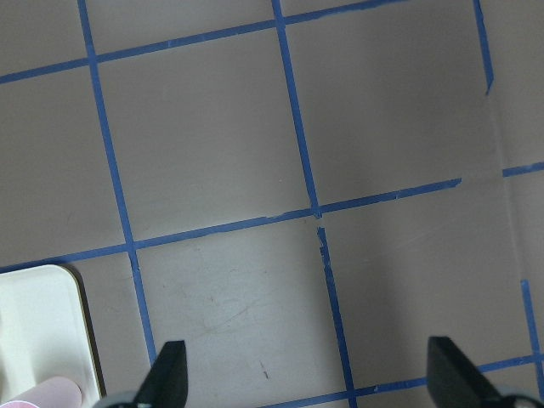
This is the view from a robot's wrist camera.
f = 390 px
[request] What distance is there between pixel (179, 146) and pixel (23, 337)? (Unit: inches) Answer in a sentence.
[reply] The direct distance between pixel (179, 146) and pixel (23, 337) works out to 12.6 inches.
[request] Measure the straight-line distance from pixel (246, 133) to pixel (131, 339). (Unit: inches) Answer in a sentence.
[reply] From pixel (246, 133) to pixel (131, 339) it is 12.0 inches.
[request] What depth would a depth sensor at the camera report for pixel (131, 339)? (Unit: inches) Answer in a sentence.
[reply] The picture puts pixel (131, 339) at a depth of 19.9 inches.
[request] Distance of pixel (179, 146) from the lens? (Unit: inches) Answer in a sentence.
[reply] Pixel (179, 146) lies at roughly 19.6 inches from the camera.
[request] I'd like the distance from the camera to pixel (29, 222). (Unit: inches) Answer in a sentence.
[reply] The estimated depth of pixel (29, 222) from the camera is 19.8 inches.
